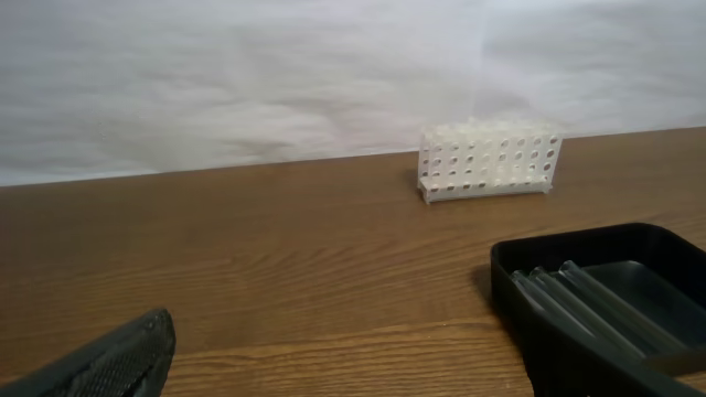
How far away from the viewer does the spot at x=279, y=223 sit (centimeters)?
approx. 46.9 centimeters
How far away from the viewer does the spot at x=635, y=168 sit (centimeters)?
approx. 55.0 centimeters
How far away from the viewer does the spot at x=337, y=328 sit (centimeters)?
approx. 31.6 centimeters
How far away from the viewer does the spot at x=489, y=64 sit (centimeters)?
approx. 58.9 centimeters
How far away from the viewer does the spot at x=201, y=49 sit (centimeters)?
approx. 53.9 centimeters
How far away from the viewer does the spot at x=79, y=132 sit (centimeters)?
approx. 58.1 centimeters
